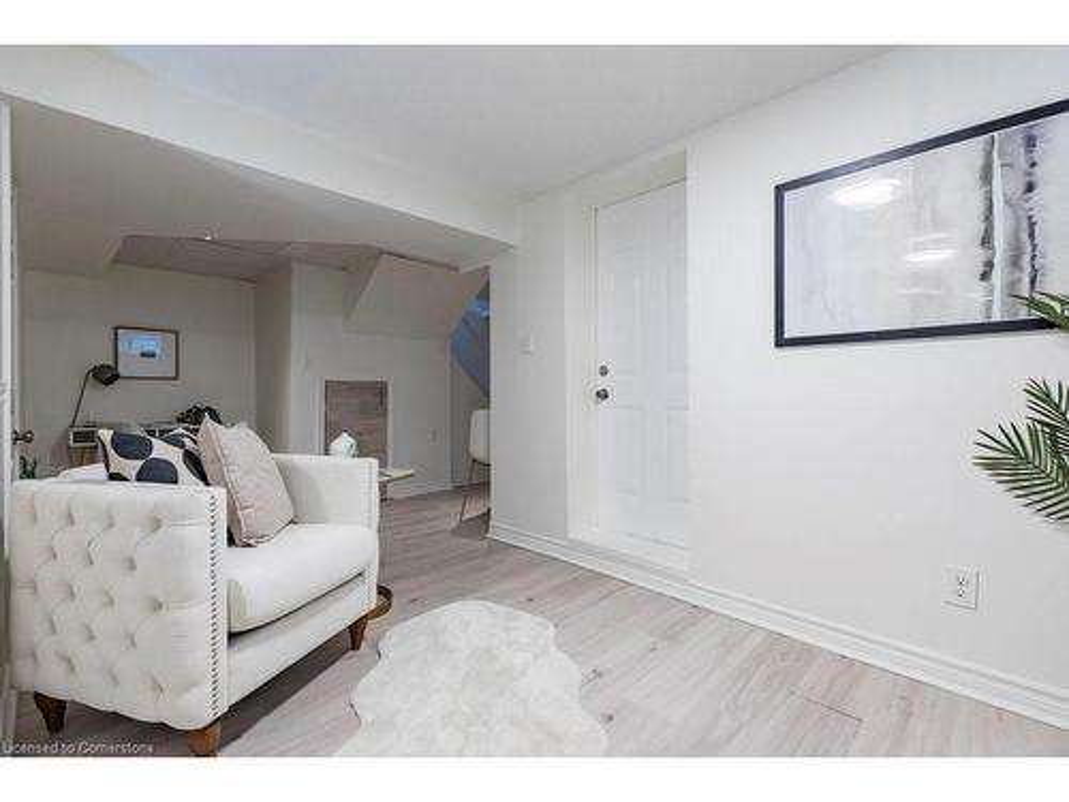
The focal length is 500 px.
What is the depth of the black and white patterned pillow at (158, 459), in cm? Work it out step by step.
Opposite edges: (103, 460), (203, 469)
Actual span ≈ 29.7 cm
Apparent span = √((203 − 103)² + (469 − 460)²) = 100 px
Depth = focal length × actual span ÷ apparent span = 500 × 29.7 ÷ 100 = 148.5 cm
